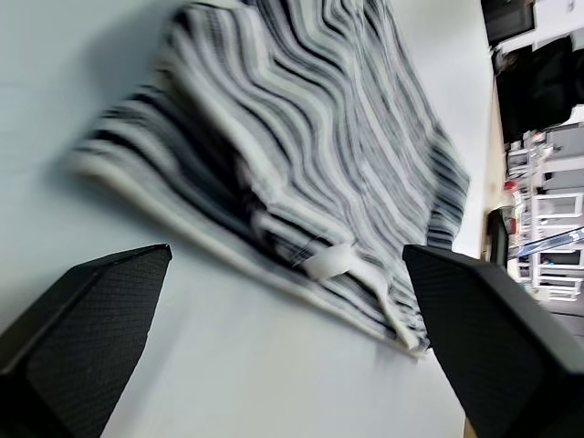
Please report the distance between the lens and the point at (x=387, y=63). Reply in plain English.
Seen from the camera, the point at (x=387, y=63) lies at a depth of 22.7 centimeters.

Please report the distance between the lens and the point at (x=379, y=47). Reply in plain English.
Seen from the camera, the point at (x=379, y=47) lies at a depth of 21.5 centimeters.

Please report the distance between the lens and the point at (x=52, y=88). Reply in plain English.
Seen from the camera, the point at (x=52, y=88) lies at a depth of 8.2 centimeters.

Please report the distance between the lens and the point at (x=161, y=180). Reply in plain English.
Seen from the camera, the point at (x=161, y=180) lies at a depth of 9.7 centimeters.

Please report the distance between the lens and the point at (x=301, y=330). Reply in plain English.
Seen from the camera, the point at (x=301, y=330) lies at a depth of 15.2 centimeters.

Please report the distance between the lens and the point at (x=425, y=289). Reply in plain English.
Seen from the camera, the point at (x=425, y=289) lies at a depth of 8.5 centimeters.

